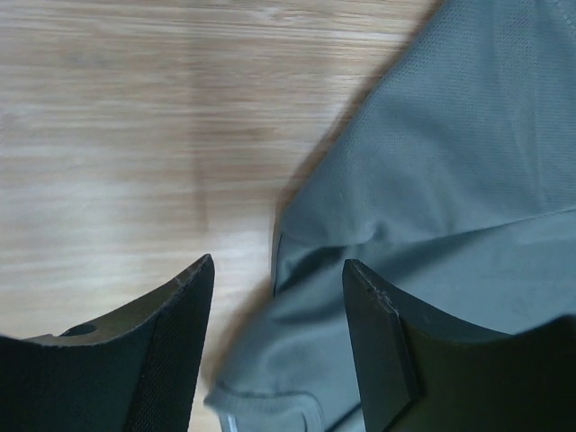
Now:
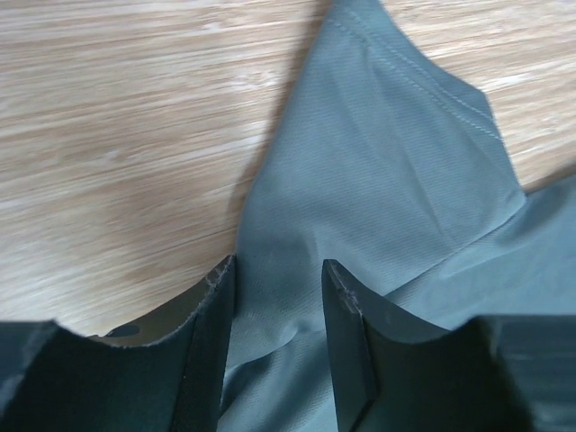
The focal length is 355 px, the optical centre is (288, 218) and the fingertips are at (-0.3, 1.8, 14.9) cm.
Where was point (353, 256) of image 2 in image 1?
[447, 182]
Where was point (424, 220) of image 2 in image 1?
[525, 174]
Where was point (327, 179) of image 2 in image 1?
[447, 100]
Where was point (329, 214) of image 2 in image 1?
[438, 135]
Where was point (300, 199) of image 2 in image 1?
[416, 110]
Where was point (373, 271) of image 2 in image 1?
[461, 204]
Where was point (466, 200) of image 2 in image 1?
[574, 165]
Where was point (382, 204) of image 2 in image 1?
[489, 144]
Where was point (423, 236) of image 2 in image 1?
[519, 188]
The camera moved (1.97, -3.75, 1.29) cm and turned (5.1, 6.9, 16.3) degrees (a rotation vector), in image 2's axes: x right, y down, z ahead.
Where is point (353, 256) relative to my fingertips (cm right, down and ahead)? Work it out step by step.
Match in image 1: (447, 182)
Lens distortion: small
With the camera's turn undone = (447, 182) rotated by (-5.1, -6.9, -16.3) degrees = (386, 179)
Disparity in y = 179 - 256 = -77 px
Pixels from centre = 179 - 218 = -39 px
Depth = (focal length × move down - pixels from centre × move ahead) / disparity = (355 × (-3.75) - (-39) × 1.29) / (-77) = (-1331.25 - (-50.31)) / (-77) = -1280.94 / (-77) = 16.6 cm
Right of the camera = (x - centre x) × depth / focal length = (353 - 288) × 16.6 / 355 = 3.0 cm
Down from the camera = (y - centre y) × depth / focal length = (256 - 218) × 16.6 / 355 = 1.8 cm
Offset = (right, down, depth) - fingertips = (3.0, 1.8, 16.6) - (-0.3, 1.8, 14.9) = (3.3, 0.0, 1.7) cm
Between the fingers? maybe
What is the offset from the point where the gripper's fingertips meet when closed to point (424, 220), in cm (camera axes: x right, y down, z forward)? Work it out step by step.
Match in image 1: (525, 174)
Lens distortion: small
With the camera's turn undone = (525, 174) rotated by (-5.1, -6.9, -16.3) degrees = (450, 153)
Disparity in y = 153 - 220 = -67 px
Pixels from centre = 153 - 218 = -65 px
Depth = (focal length × move down - pixels from centre × move ahead) / disparity = (355 × (-3.75) - (-65) × 1.29) / (-67) = (-1331.25 - (-83.85)) / (-67) = -1247.4 / (-67) = 18.6 cm
Right of the camera = (x - centre x) × depth / focal length = (424 - 288) × 18.6 / 355 = 7.1 cm
Down from the camera = (y - centre y) × depth / focal length = (220 - 218) × 18.6 / 355 = 0.1 cm
Offset = (right, down, depth) - fingertips = (7.1, 0.1, 18.6) - (-0.3, 1.8, 14.9) = (7.4, -1.7, 3.7) cm
Between the fingers? no
